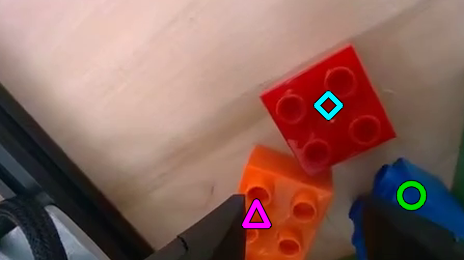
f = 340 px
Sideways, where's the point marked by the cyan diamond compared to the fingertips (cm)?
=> 0.8 cm to the right
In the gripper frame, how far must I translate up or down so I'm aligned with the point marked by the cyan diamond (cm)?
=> 3.4 cm up
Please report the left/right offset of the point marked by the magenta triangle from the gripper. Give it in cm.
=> 1.4 cm to the left
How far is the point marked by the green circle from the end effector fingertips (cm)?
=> around 3.6 cm
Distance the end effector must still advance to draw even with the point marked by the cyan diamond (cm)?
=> around 0.6 cm
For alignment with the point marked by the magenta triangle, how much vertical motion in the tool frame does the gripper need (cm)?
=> 0.7 cm down
